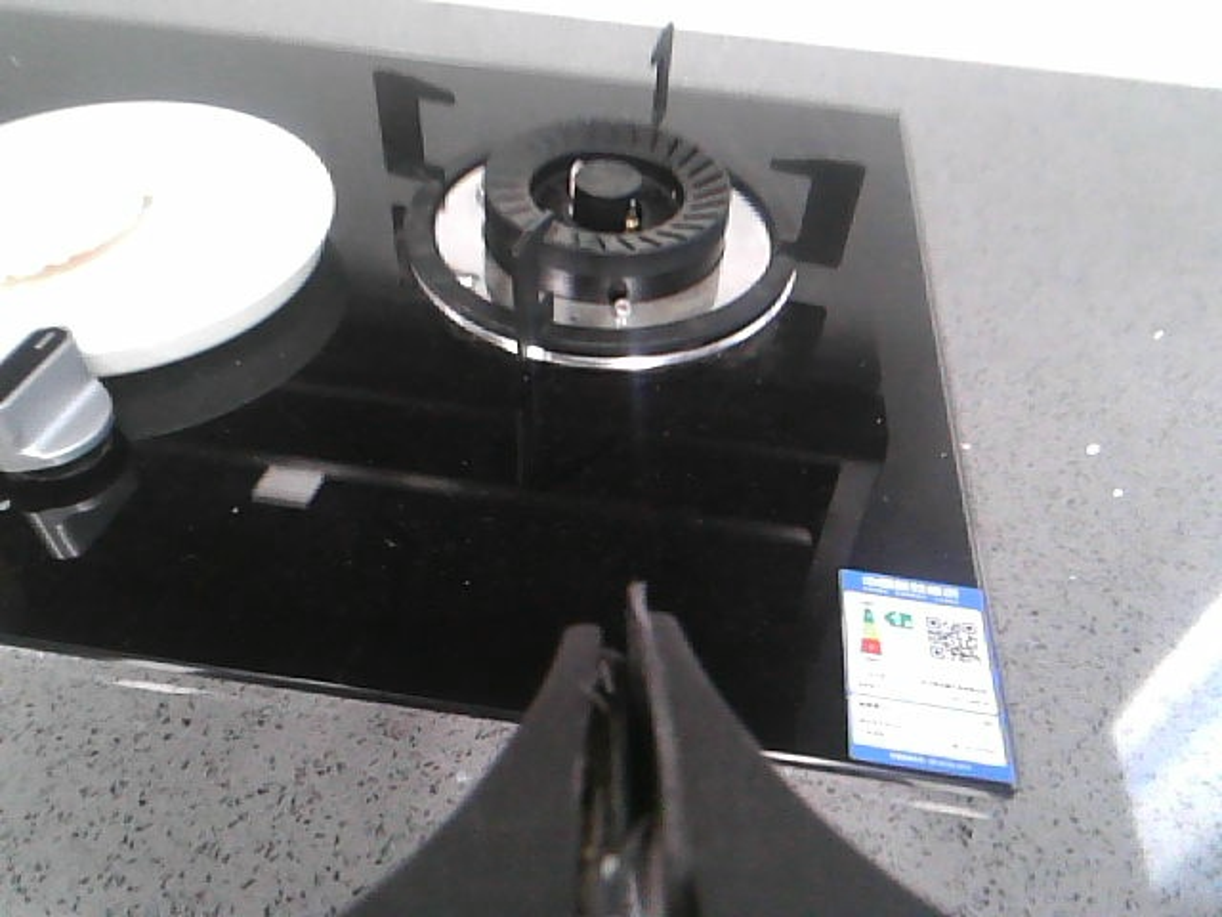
Query: how wide the label sticker is? (Unit: cm) Roughly is fine. Just the number.
Result: 5
Query: Can you tell how far the label sticker is from the camera? (Unit: cm) Roughly is fine. Just the number.
Result: 28
